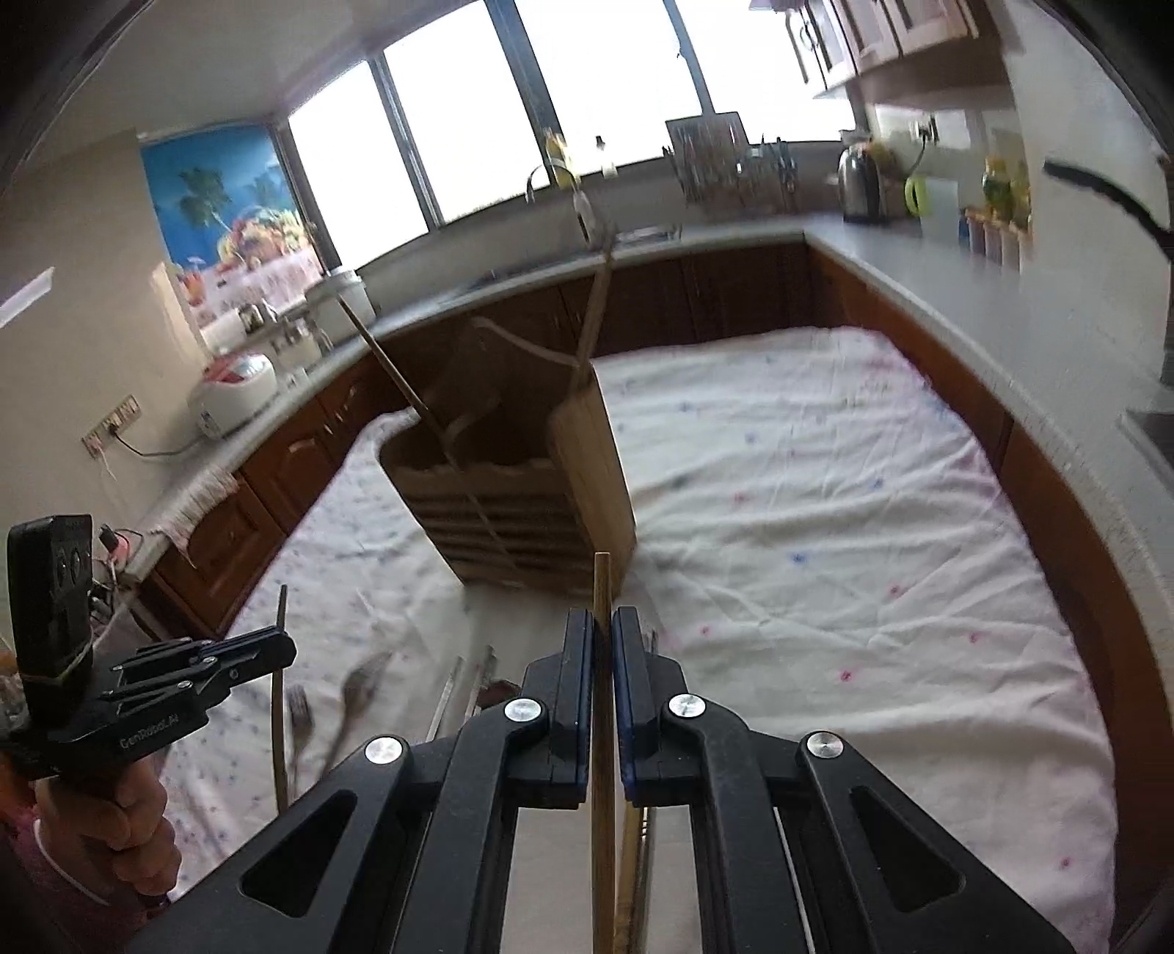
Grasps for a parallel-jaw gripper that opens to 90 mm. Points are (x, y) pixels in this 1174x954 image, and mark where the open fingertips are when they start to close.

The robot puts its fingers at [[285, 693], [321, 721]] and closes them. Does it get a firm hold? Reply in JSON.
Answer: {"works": true}

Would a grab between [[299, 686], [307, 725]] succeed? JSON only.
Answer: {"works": false, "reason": "slips"}

